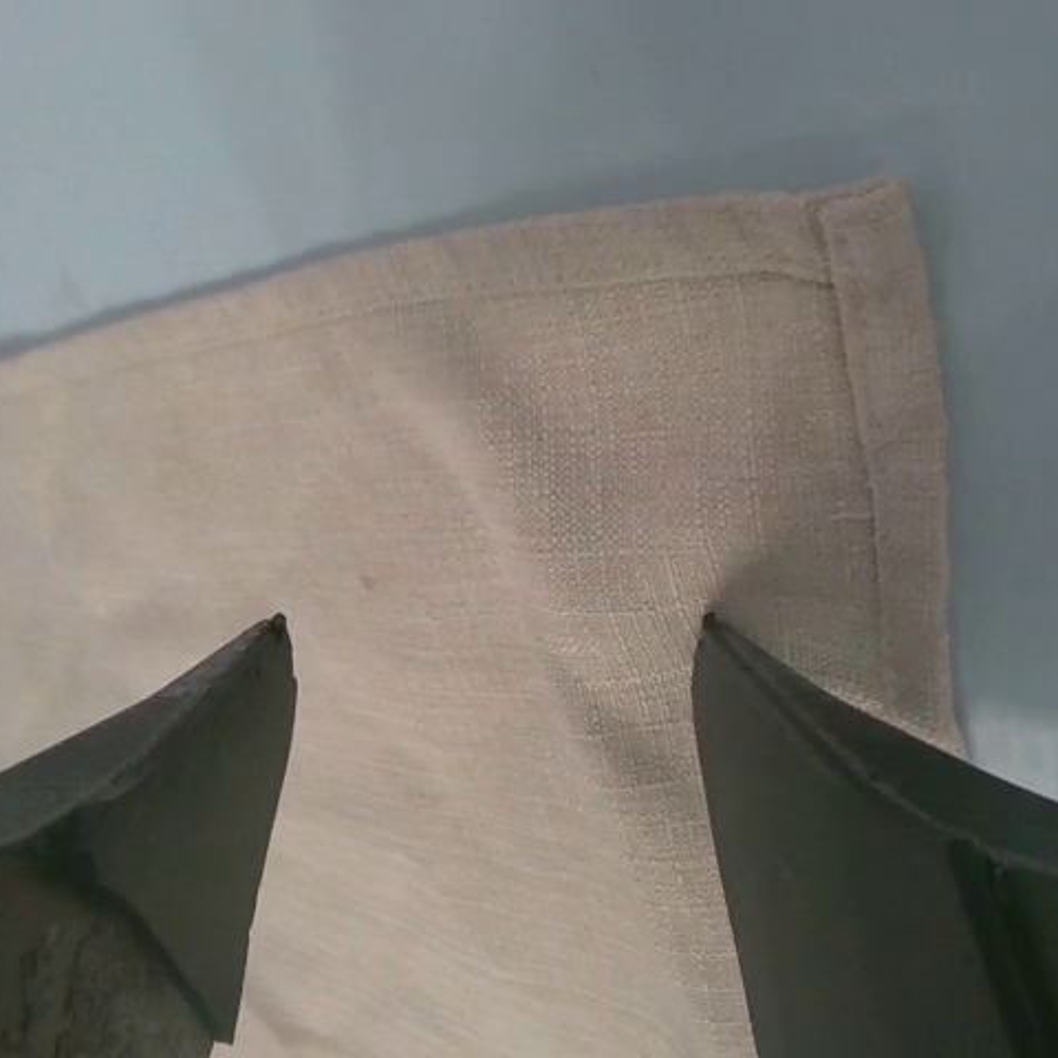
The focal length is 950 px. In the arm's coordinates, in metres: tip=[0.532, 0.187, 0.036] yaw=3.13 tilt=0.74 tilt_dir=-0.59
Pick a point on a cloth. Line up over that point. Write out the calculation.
Cloth: pixel (505, 441)
Spot straight below the gripper: (565, 583)
Offset right in the picture ≈ -0.013 m
Offset up in the picture ≈ 0.023 m
Picture right, in the arm's axes = (cos(yaw), sin(yaw)) = (cos(3.13), sin(3.13)) = (-1.000, 0.012)
Picture up, in the arm's axes = (-sin(yaw), cos(yaw)) = (-0.012, -1.000)
Move = offset right × picture right + offset up × picture up = -0.013 × (-1.000, 0.012) + 0.023 × (-0.012, -1.000) = (0.013, -0.023) m
Goal = tip + move = (0.532, 0.187) + (0.013, -0.023) = (0.545, 0.164) m
Length of the move = √(0.013² + (-0.023)²) = 0.026 m
Lined up before moving (within 0.02 m)? 0.026 ≥ 0.02, so no
